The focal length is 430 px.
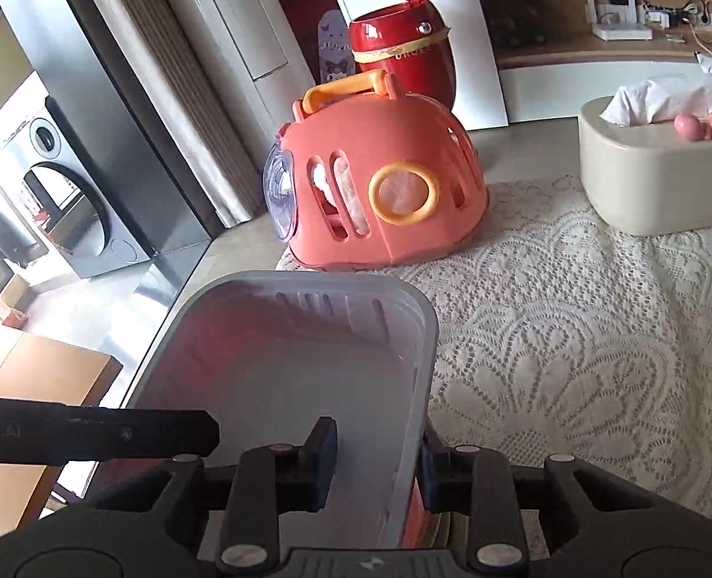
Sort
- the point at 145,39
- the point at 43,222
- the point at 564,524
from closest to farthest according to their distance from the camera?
the point at 564,524, the point at 145,39, the point at 43,222

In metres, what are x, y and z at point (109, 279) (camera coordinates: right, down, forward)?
(-1.123, -0.066, 1.750)

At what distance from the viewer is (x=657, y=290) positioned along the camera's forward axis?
29.9 centimetres

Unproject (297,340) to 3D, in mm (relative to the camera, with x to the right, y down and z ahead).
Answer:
(-25, 22, 183)

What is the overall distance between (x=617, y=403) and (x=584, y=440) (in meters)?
0.039

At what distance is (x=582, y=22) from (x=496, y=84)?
53.4 cm

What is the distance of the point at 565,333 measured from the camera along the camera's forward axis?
312mm

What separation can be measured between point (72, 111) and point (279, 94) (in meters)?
0.761

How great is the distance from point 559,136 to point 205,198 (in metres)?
1.258

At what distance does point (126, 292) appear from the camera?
5.176 ft

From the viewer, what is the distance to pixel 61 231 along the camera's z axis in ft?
5.435

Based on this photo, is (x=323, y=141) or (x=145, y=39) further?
(x=145, y=39)

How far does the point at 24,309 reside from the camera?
2006 mm

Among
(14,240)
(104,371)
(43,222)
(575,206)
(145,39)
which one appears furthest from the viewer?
(14,240)

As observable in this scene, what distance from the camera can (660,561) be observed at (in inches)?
1.64

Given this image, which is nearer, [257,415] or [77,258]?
[257,415]

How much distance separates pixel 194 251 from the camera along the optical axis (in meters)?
1.561

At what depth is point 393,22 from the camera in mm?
937

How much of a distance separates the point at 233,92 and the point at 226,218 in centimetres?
46.7

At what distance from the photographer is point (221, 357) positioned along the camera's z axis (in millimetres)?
180

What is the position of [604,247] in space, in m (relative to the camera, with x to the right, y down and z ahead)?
(0.231, -0.044, 0.358)

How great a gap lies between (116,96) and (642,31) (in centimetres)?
186.0

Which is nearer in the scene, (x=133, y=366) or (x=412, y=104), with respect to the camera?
(x=412, y=104)
